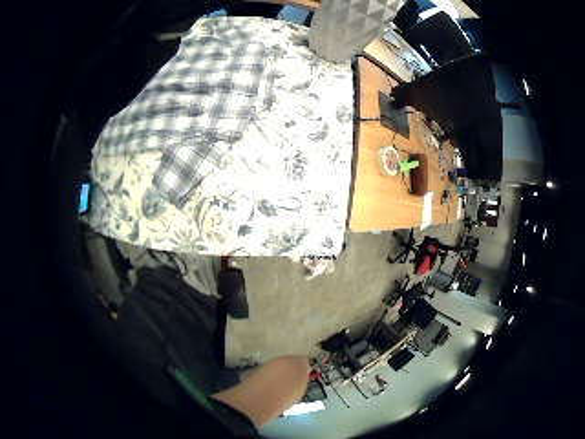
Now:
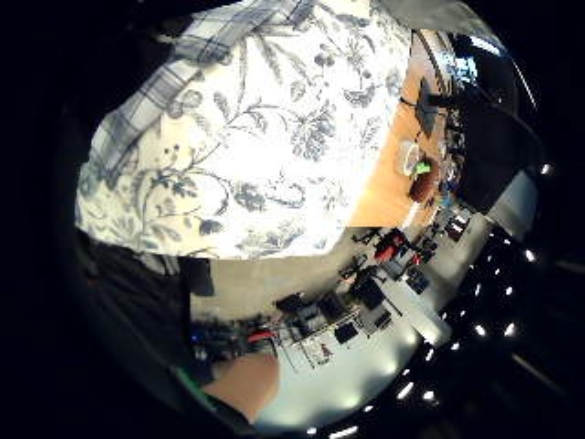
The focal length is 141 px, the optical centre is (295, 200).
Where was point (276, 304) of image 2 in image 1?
[322, 345]
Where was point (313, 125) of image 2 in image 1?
[294, 160]
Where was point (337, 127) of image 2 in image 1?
[309, 157]
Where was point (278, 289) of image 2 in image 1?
[322, 330]
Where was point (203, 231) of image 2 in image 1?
[240, 233]
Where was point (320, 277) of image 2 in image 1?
[364, 310]
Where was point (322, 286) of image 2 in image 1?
[368, 319]
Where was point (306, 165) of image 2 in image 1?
[296, 184]
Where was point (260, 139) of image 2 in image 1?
[266, 174]
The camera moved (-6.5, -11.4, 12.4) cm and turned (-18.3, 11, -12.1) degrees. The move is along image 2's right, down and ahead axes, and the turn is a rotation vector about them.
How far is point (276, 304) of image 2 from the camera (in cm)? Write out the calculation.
In image 1: (322, 345)
Lens distortion: too large to triangulate
Depth by eye ≈ 228.9 cm
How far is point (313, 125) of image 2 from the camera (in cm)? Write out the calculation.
In image 1: (294, 160)
Lens distortion: too large to triangulate
Depth by eye ≈ 20.2 cm
